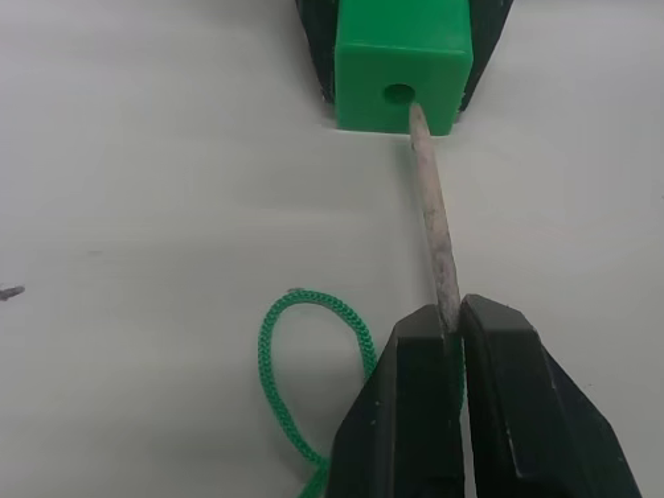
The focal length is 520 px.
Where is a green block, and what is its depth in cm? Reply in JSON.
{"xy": [404, 50], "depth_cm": 11.0}
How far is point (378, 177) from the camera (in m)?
0.129
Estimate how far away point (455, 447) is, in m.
0.061
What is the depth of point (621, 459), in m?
0.063
